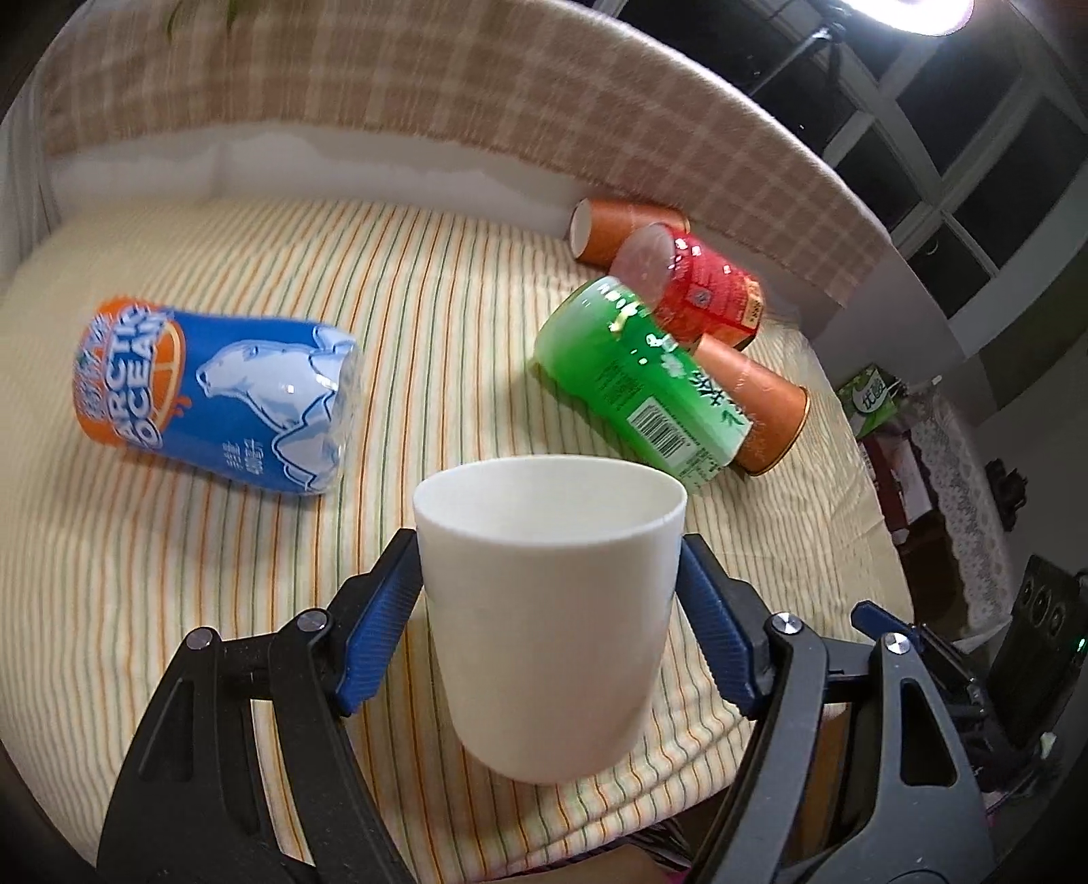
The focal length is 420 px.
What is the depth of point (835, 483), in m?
0.326
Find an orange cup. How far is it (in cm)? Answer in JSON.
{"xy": [776, 406], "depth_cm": 23.2}
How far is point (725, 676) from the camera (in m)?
0.073
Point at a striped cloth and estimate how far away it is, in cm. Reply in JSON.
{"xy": [455, 336], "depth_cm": 23.4}
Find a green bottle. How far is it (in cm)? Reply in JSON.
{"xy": [602, 345], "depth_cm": 20.1}
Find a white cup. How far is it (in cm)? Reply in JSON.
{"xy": [549, 559], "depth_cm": 7.9}
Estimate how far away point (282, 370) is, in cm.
11.3
